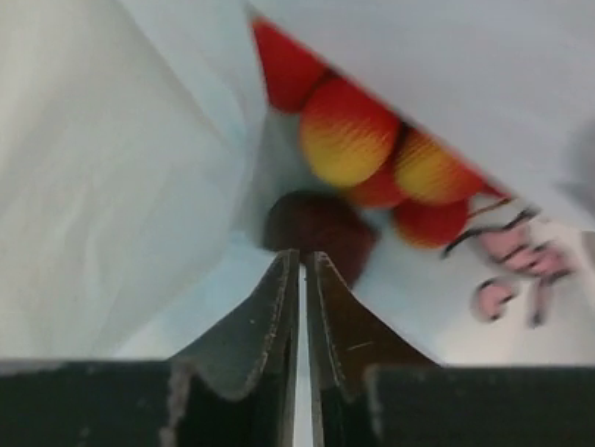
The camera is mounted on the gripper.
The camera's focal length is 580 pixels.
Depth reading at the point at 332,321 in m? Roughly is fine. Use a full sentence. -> From where the picture was taken, the point at 332,321 is about 0.10 meters away.
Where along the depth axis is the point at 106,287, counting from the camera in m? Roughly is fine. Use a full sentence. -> Measured from the camera, the point at 106,287 is 0.27 meters away.
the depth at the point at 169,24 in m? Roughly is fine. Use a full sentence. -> The estimated depth of the point at 169,24 from the camera is 0.24 meters.
